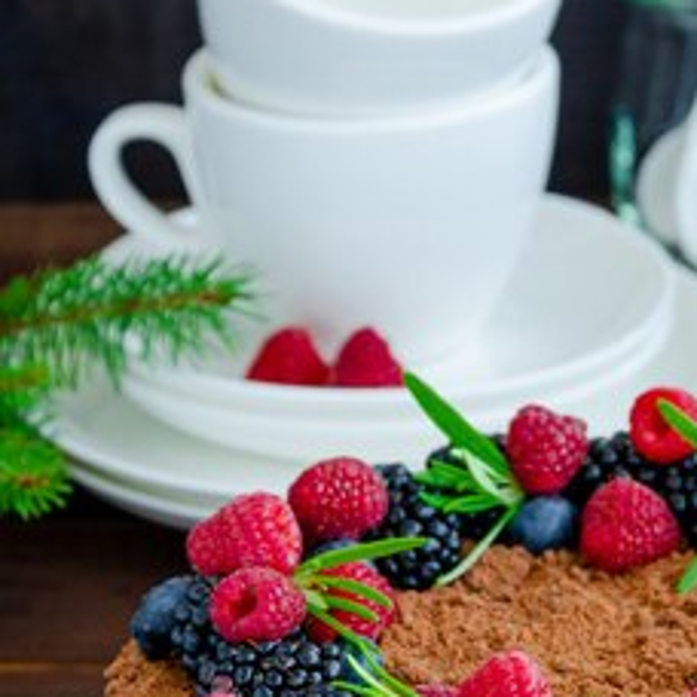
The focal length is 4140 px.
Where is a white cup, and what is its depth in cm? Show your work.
Position in the image: (346, 203)
Edges: (90, 172), (530, 215)
Apparent span = √((530 − 90)² + (215 − 172)²) = 442 px
Actual span ≈ 9.9 cm
Depth = focal length × actual span / apparent span = 4140 × 9.9 / 442 = 92.7 cm
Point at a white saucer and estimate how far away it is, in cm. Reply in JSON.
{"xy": [221, 469], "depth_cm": 89.8}
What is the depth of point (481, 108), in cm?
91.7
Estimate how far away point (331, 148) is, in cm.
91.0
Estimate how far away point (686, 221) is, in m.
1.03
